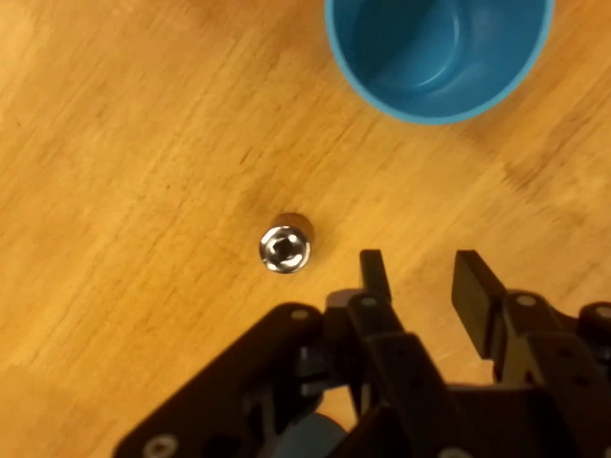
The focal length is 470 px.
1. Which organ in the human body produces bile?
The liver
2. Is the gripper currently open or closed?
Open
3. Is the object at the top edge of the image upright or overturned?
It is upright, with its open top facing the camera.
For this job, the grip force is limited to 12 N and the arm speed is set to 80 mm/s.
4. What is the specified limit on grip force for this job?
12 N
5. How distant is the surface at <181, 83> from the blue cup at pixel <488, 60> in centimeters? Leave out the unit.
15.5
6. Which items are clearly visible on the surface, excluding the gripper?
A blue cup and a small shiny metal cylinder
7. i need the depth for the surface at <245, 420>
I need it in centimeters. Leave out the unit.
8.8
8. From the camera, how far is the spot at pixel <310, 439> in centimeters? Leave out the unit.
29.5
